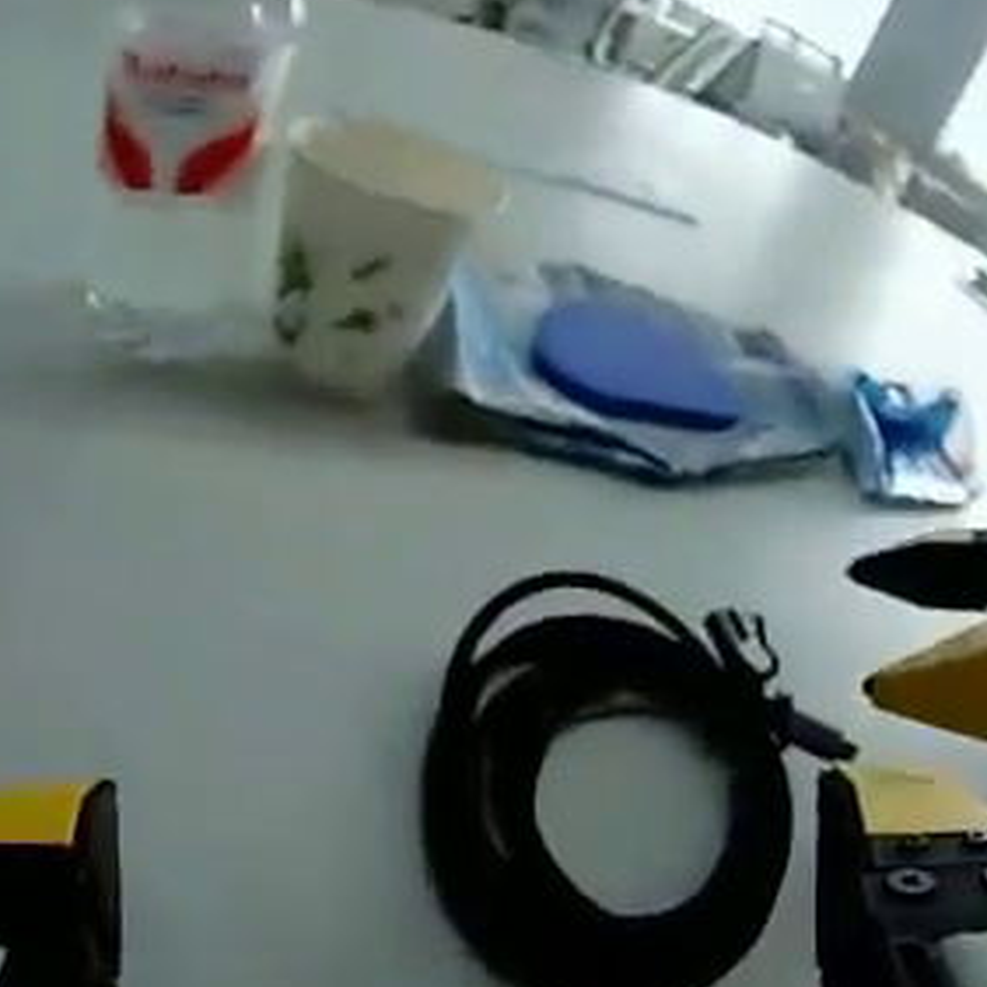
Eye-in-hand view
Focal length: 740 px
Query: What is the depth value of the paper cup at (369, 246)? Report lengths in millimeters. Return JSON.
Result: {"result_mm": 209}
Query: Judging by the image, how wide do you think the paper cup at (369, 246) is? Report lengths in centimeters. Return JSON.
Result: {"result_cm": 5.6}
